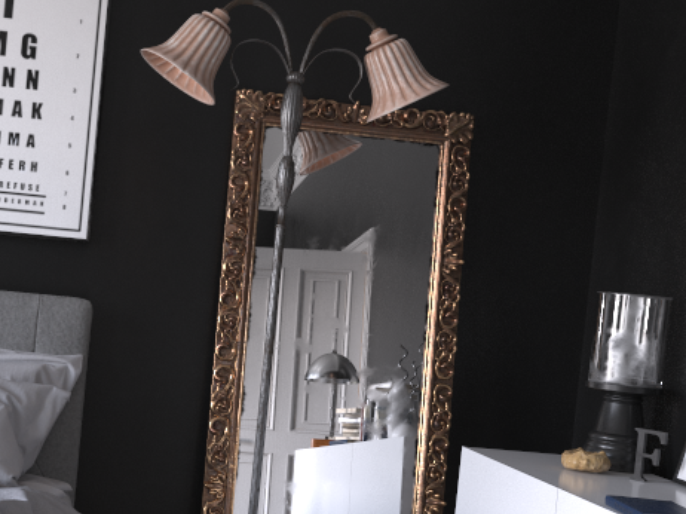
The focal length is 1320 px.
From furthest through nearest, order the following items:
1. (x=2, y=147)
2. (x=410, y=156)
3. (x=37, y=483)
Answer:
(x=410, y=156) → (x=2, y=147) → (x=37, y=483)

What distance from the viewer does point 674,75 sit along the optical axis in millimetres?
5166

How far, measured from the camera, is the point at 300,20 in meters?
5.42

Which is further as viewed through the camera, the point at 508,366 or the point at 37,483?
the point at 508,366

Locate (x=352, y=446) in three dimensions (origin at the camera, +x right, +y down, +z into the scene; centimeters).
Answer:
(4, 76, 531)

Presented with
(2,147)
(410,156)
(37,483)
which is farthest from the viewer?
(410,156)

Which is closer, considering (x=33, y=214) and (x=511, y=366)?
(x=33, y=214)

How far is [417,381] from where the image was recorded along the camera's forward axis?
17.7ft

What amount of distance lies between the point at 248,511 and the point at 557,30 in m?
2.41

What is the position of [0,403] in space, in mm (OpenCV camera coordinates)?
(-1204, 514, 4530)

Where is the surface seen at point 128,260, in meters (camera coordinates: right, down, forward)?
(-0.86, 0.01, 5.26)

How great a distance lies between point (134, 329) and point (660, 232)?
2.05 m

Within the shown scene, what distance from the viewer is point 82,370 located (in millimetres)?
5071

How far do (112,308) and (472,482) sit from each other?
1.58 metres

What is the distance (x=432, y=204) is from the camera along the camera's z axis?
5.48 metres

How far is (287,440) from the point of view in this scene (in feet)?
17.2

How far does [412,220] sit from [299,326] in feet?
2.09

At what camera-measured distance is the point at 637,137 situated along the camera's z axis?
541 cm

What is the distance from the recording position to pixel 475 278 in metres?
5.58

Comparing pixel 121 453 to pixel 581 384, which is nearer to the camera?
pixel 121 453

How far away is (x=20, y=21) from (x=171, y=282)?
3.91 ft

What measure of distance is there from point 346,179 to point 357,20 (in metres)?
0.65

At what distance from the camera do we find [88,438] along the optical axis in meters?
5.22
